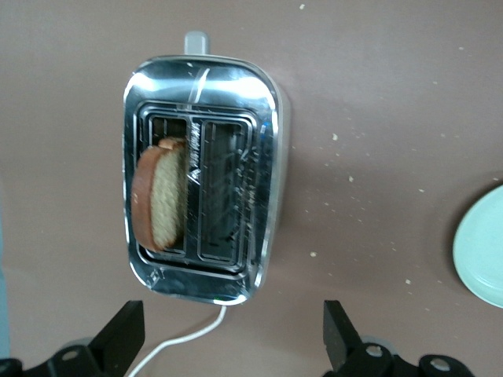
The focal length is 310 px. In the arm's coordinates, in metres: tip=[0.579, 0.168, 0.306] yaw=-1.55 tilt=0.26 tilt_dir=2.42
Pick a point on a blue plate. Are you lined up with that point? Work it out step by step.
Blue plate: at (479, 235)
Spot straight below the gripper: (268, 218)
Gap right in the picture: about 0.278 m
Gap up in the picture: about -0.079 m
Picture right, in the arm's axes = (cos(yaw), sin(yaw)) = (cos(-1.55), sin(-1.55)) = (0.021, -1.000)
Picture up, in the arm's axes = (-sin(yaw), cos(yaw)) = (1.000, 0.021)
Move = gap right * picture right + gap up * picture up = 0.278 * (0.021, -1.000) + (-0.079) * (1.000, 0.021) = (-0.073, -0.280) m
Goal = tip + move = (0.579, 0.168) + (-0.073, -0.280) = (0.506, -0.112) m
Length of the move = sqrt((-0.073)^2 + (-0.280)^2) = 0.289 m
Lined up (within 0.02 m)? 0.289 >= 0.02, so no
